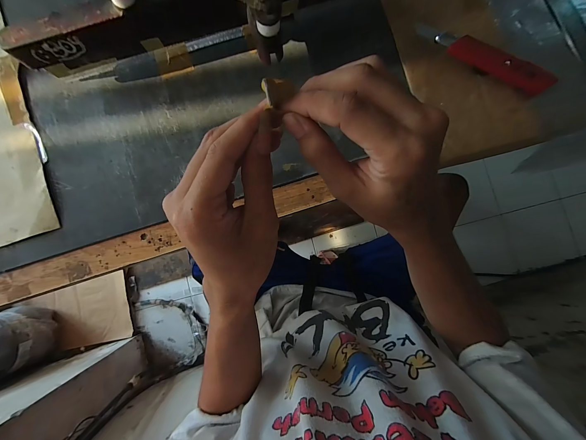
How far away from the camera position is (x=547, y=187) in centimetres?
118.1

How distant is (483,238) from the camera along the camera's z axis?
4.427ft

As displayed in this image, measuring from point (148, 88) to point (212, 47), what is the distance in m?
0.092

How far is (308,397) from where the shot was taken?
236 mm

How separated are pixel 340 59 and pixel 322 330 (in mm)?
362

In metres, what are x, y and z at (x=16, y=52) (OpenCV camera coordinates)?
(-0.267, -0.162, 0.245)

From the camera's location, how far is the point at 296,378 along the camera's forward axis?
267 mm

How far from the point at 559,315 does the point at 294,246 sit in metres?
0.916

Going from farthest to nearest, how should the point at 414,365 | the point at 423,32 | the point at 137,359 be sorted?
the point at 137,359
the point at 423,32
the point at 414,365

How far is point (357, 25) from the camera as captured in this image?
1.051 ft

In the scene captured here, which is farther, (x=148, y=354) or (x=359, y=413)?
(x=148, y=354)

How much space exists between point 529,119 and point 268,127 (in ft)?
1.130

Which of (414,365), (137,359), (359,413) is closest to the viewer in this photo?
(359,413)

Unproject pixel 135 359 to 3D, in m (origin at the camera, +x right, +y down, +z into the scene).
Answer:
(-0.646, 0.573, 1.045)

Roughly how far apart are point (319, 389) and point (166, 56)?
413 millimetres

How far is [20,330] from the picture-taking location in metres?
0.939

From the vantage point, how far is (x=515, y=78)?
30.4 centimetres

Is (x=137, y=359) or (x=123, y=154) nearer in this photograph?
(x=123, y=154)

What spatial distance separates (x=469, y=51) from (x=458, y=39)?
19mm

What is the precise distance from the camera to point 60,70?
0.283m

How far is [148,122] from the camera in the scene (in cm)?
30.4

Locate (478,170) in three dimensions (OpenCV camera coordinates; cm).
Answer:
(88.9, -23.6, 122.0)
